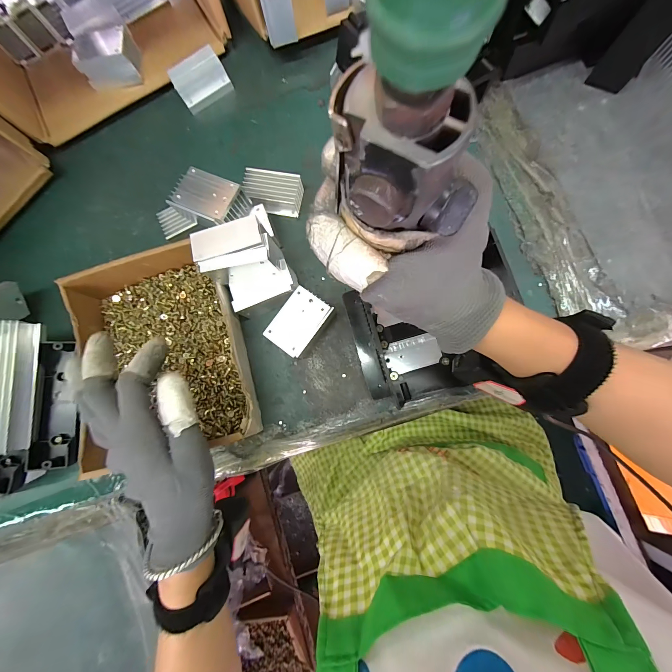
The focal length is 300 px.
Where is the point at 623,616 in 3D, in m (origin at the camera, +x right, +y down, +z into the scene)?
(0.137, 0.134, 0.142)

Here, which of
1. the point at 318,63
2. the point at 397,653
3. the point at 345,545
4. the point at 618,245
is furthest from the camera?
the point at 318,63

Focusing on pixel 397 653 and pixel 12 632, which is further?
pixel 12 632

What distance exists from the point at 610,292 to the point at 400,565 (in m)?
0.34

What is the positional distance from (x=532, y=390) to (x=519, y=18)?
1.297 ft

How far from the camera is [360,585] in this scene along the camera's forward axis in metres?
0.21

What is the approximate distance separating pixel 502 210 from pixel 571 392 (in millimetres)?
253

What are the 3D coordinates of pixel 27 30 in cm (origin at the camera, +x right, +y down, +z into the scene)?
(-40.1, -39.6, 38.6)

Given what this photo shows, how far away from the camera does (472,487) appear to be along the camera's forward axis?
0.25 meters

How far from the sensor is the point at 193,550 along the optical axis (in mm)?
216

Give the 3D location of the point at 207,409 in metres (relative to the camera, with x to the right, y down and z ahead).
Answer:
(-0.140, 0.080, 0.324)

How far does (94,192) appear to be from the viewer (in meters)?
0.39

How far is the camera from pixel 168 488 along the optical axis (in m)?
0.21

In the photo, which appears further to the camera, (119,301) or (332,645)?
(119,301)

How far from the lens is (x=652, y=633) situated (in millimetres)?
145

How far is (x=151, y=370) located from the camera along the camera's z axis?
0.762 ft

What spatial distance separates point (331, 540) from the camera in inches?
10.36

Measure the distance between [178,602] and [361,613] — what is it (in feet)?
0.46

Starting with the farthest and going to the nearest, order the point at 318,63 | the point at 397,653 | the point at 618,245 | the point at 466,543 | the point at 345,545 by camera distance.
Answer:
the point at 318,63, the point at 618,245, the point at 345,545, the point at 466,543, the point at 397,653

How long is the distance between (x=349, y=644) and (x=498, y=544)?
0.341 ft

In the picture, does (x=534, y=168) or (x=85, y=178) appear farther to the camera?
(x=85, y=178)

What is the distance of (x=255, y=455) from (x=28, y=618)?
12.17 inches

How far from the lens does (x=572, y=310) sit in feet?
1.04
